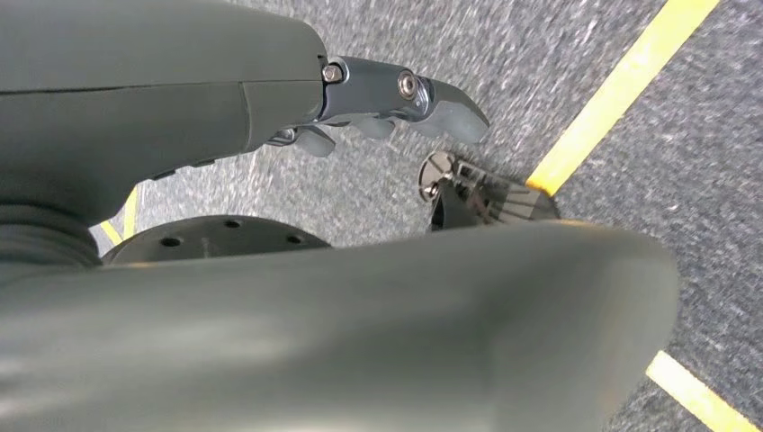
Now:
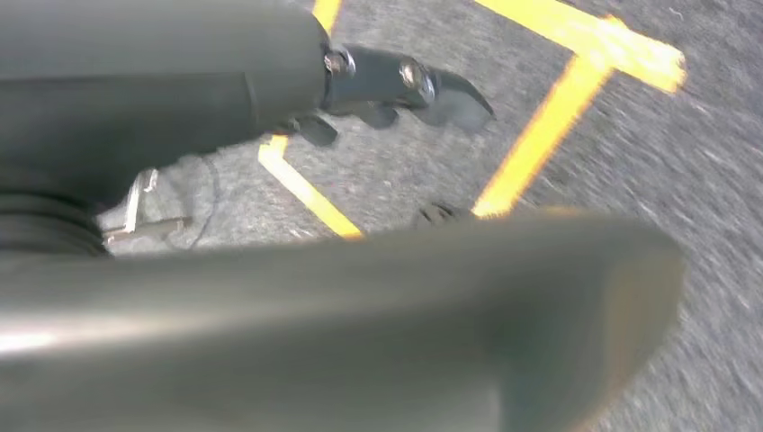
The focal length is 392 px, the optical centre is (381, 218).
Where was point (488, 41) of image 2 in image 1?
out of view
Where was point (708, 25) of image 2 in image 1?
out of view
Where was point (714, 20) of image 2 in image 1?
out of view
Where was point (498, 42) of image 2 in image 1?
out of view
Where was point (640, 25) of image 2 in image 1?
out of view
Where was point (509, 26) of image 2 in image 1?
out of view
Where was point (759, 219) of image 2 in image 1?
out of view
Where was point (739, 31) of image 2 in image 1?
out of view
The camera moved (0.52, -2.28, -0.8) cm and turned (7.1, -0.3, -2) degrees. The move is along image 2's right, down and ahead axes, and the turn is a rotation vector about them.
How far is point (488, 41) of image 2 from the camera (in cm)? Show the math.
Same point in image 1: out of view, so can't triangulate
Estimated depth ≈ 48.3 cm
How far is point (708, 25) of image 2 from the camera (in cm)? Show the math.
Same point in image 1: out of view, so can't triangulate
Estimated depth ≈ 36.7 cm
